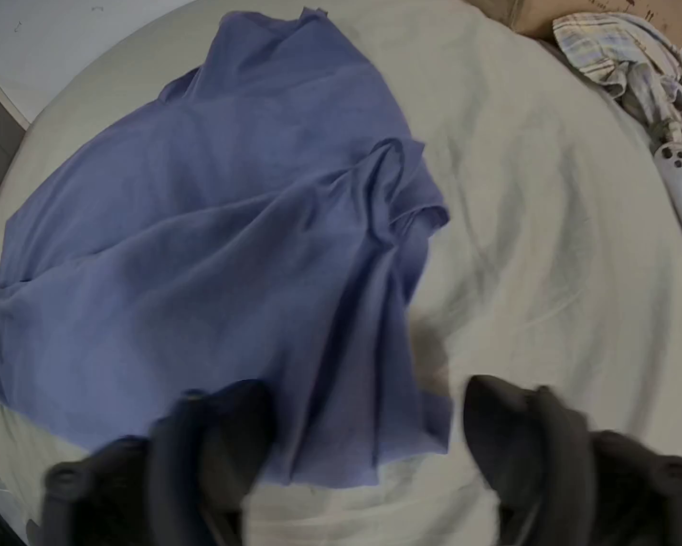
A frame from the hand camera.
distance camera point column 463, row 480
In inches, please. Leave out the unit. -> 3.9
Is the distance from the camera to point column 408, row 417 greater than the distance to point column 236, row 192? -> nope
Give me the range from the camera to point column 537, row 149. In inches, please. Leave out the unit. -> 6.0
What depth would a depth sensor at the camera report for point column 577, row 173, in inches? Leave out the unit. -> 5.6
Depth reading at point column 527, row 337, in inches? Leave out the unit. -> 4.6
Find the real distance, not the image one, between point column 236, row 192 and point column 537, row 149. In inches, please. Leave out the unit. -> 9.2
